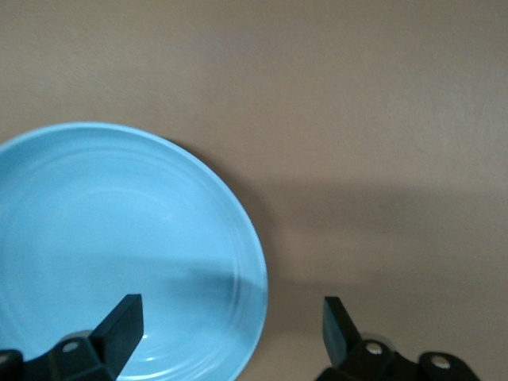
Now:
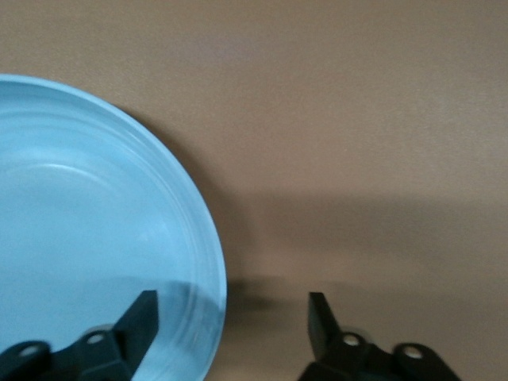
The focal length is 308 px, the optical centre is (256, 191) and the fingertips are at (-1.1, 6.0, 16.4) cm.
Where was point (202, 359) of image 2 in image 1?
[250, 336]
